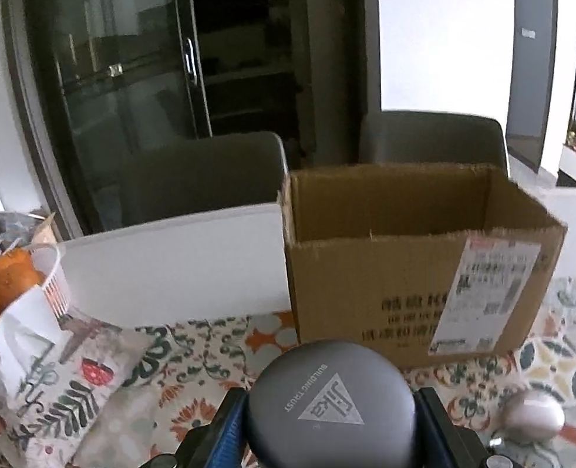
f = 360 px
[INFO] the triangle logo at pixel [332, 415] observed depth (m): 0.09
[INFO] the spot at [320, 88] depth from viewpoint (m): 1.54
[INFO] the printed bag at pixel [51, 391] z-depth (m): 0.27
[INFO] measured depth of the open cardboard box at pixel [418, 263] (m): 0.25
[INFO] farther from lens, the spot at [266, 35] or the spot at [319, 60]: spot at [266, 35]
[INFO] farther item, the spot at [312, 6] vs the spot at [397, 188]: spot at [312, 6]
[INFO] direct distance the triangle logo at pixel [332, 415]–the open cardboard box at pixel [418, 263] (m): 0.18
